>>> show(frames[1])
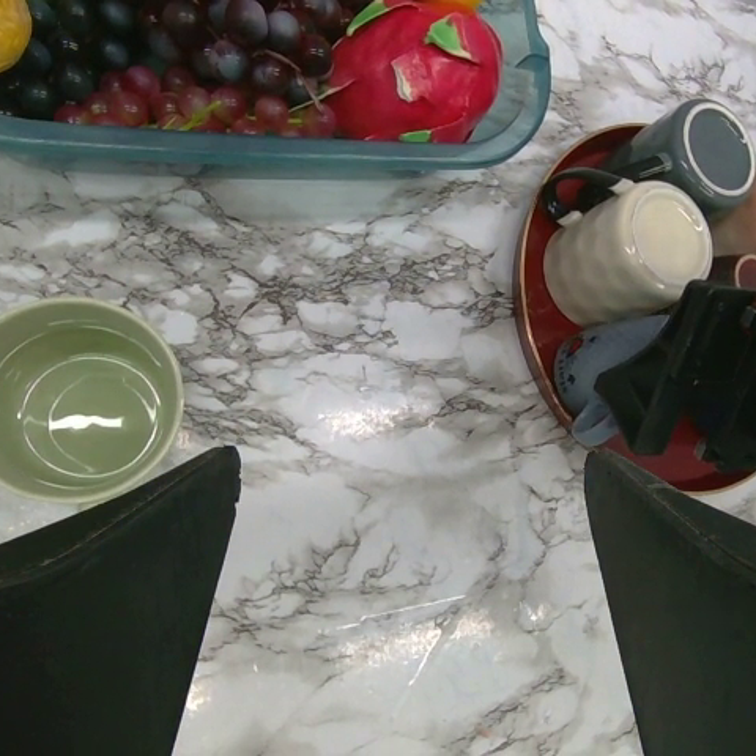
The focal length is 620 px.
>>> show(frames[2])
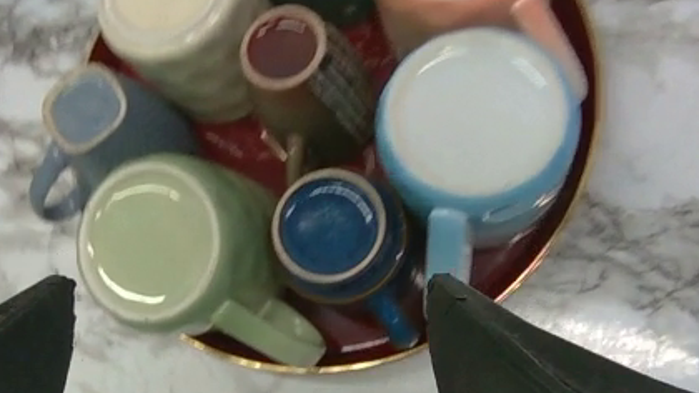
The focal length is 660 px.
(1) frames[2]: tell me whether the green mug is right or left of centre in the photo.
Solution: left
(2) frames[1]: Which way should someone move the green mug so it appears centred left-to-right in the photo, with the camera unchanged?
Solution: right
